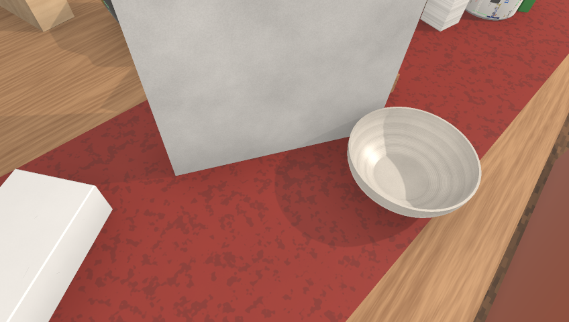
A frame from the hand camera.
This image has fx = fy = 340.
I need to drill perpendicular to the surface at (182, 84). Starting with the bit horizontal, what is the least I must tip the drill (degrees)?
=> 0
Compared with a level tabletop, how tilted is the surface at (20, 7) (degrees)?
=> 90
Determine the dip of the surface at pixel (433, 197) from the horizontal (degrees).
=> 27
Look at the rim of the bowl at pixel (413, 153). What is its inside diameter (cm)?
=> 9.7
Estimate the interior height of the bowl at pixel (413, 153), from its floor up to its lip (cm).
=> 3.2
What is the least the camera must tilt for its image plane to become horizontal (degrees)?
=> 36
